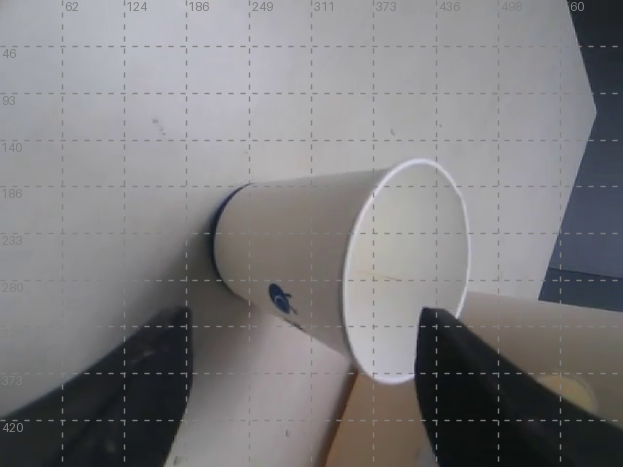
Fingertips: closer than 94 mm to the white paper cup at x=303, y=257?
Yes
